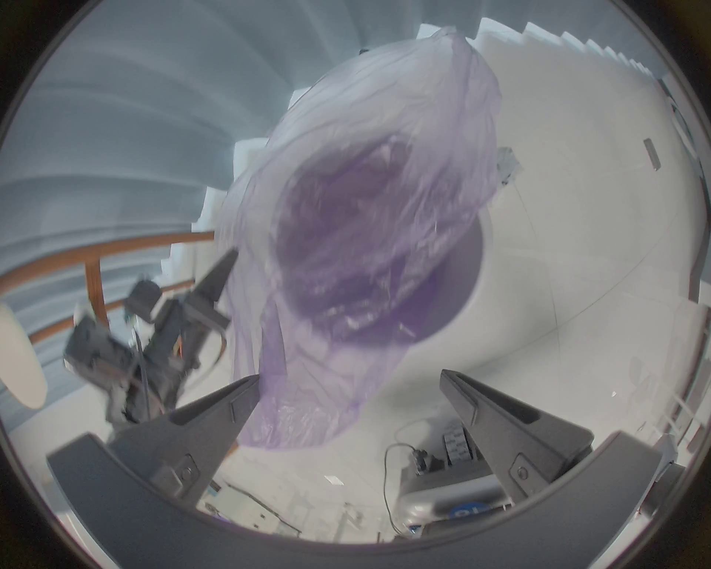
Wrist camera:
Please compare the point at (501, 178) and the point at (231, 123) and say which is nearer to the camera.
point at (501, 178)
Between the point at (223, 126) and the point at (185, 258), which is nearer the lens?
point at (223, 126)
Is the point at (401, 408) farther from the camera than the point at (225, 153), or is it the other way around?
point at (401, 408)
How far does the point at (389, 413) lie from the point of view of this shot? Measure in cm.
49.8
How distant is the point at (225, 153) from the point at (231, 123)? Measure in cm.
8.1
I'd like to know the distance between the point at (185, 258) and the point at (501, 178). Measure in cm.
96.0
